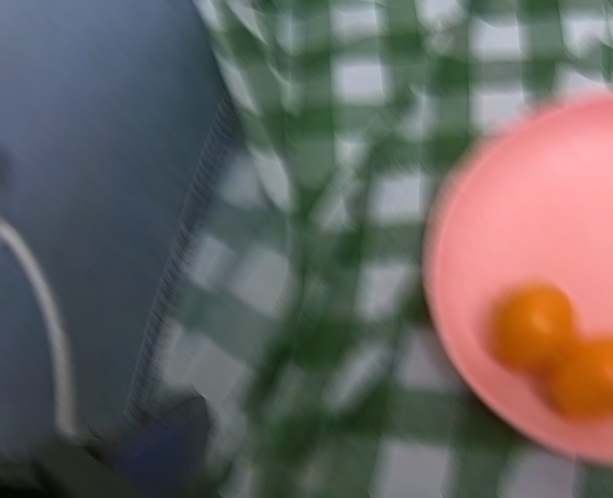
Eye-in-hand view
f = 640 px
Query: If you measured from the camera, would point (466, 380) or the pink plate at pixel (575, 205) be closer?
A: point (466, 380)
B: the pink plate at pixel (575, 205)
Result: A
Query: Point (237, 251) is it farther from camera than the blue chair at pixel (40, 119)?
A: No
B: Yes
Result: B
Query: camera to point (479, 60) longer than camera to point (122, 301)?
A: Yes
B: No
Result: A
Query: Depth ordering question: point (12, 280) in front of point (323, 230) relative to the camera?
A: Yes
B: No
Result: A
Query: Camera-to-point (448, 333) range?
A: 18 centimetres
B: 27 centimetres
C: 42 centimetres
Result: B
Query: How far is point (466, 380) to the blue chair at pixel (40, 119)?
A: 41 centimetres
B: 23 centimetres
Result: B
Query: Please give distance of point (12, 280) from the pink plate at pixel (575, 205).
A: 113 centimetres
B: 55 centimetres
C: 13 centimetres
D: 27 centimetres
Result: D
